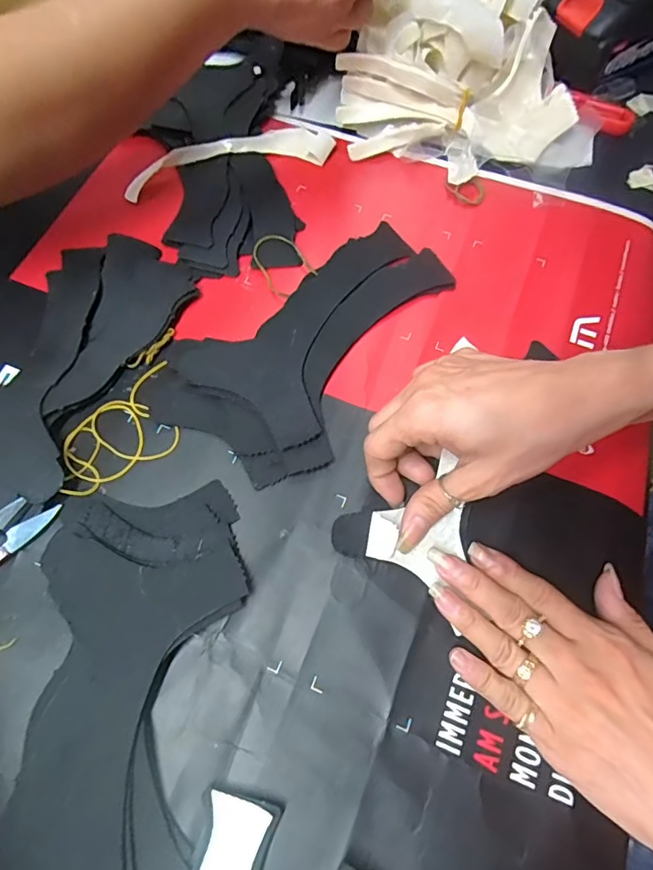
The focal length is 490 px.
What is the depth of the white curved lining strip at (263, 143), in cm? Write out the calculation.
Endpoints: (129, 183), (335, 140)
Physical span ≈ 16.6 cm
Span in the image = √((335 − 129)² + (183 − 140)²) = 210 px
Depth = focal length × physical span / span in the image = 490 × 16.6 / 210 = 38.7 cm
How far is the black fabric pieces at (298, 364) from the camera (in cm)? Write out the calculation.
Endpoints: (427, 249), (258, 489)
Physical span ≈ 19.6 cm
Span in the image = √((427 − 258)² + (489 − 249)²) = 294 px
Depth = focal length × physical span / span in the image = 490 × 19.6 / 294 = 32.7 cm
